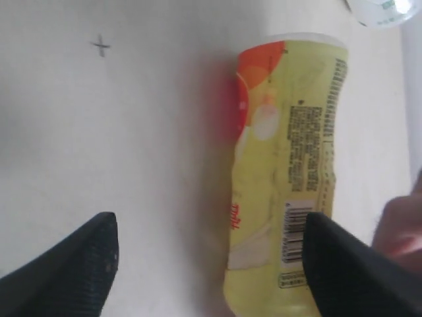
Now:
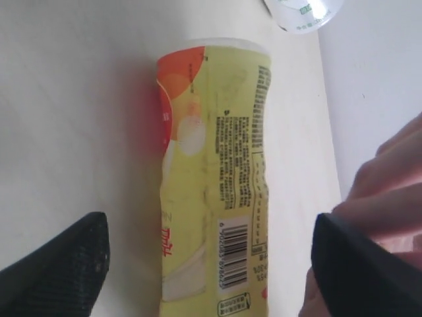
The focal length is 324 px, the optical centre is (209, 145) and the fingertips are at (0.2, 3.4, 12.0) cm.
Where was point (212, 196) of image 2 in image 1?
[281, 179]
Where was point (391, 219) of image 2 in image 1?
out of view
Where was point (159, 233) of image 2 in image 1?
[229, 209]
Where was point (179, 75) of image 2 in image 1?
[259, 67]
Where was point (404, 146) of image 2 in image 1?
out of view
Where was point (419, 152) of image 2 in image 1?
out of view
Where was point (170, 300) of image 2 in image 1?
[235, 268]
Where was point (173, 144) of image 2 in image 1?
[247, 129]
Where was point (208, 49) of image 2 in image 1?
[288, 43]
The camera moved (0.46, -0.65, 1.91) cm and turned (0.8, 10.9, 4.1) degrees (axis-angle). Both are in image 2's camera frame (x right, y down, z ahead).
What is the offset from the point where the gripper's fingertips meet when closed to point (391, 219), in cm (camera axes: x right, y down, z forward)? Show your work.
In image 1: out of view, so can't triangulate
Depth ≈ 10.1 cm
Right of the camera = (x − centre x) × depth / focal length = (391 − 209) × 10.1 / 324 = 5.7 cm
Down from the camera = (y − centre y) × depth / focal length = (219 − 145) × 10.1 / 324 = 2.3 cm
Offset = (right, down, depth) − fingertips = (5.7, 2.3, 10.1) − (0.2, 3.4, 12.0) = (5.5, -1.1, -1.9) cm
If I closed now, would that point be between the fingertips? no
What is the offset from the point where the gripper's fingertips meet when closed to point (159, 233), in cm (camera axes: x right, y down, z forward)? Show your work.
In image 1: (229, 209)
Lens distortion: small
Without the rotation = (229, 209) rotated by (-0.8, -10.9, -4.1) degrees = (172, 215)
Disparity in y = 215 − 233 = -18 px
Pixels from centre = 215 − 145 = 70 px
Depth = (focal length × move down − pixels from centre × move ahead) / disparity = (324 × (-0.65) − 70 × 1.91) / (-18) = (-210.6 − 133.7) / (-18) = -344.3 / (-18) = 19.1 cm
Right of the camera = (x − centre x) × depth / focal length = (159 − 209) × 19.1 / 324 = -2.9 cm
Down from the camera = (y − centre y) × depth / focal length = (233 − 145) × 19.1 / 324 = 5.2 cm
Offset = (right, down, depth) − fingertips = (-2.9, 5.2, 19.1) − (0.2, 3.4, 12.0) = (-3.1, 1.8, 7.1) cm
If I closed now, would that point be between the fingertips? no
